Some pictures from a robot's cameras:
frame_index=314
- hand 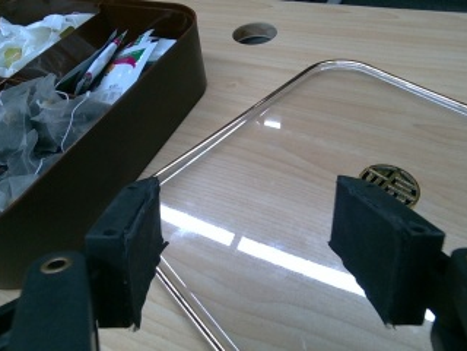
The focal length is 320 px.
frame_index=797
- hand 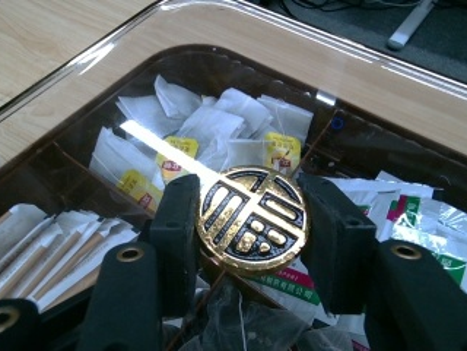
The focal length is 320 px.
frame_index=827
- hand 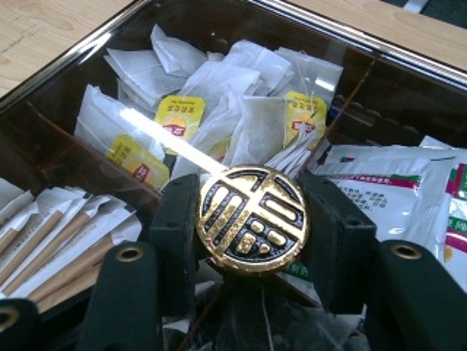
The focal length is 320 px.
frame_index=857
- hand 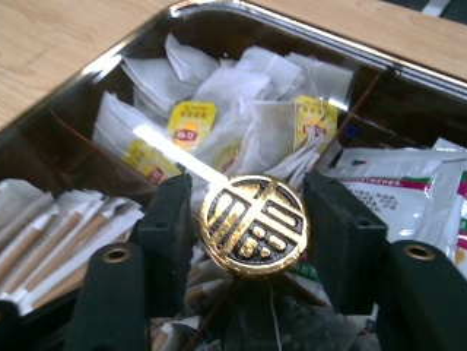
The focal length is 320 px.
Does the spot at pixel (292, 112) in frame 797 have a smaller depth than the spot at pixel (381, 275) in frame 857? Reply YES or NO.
NO

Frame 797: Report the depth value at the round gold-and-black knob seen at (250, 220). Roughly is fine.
0.09 m

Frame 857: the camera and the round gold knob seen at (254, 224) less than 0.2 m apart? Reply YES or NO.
YES

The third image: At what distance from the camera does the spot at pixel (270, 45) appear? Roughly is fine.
0.19 m

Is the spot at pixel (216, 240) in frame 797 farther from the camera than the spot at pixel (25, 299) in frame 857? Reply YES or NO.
NO

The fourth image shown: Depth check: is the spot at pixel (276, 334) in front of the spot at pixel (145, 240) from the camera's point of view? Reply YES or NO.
NO

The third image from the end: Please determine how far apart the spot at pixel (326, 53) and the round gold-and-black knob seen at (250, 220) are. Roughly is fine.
0.29 m

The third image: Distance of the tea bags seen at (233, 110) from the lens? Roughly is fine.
0.15 m

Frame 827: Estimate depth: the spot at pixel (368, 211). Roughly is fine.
0.14 m

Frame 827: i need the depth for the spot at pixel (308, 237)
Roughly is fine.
0.09 m

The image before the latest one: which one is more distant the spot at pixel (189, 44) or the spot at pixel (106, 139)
the spot at pixel (189, 44)

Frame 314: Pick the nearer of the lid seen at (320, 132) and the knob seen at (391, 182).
the knob

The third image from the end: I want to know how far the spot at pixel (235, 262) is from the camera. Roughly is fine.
0.08 m

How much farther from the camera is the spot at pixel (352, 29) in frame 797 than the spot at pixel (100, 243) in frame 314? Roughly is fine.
1.43 m

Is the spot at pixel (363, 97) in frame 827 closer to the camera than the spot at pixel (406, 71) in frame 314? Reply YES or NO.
YES

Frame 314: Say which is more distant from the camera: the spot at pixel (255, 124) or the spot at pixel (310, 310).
the spot at pixel (255, 124)

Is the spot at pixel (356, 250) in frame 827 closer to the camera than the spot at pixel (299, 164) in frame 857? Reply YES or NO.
YES

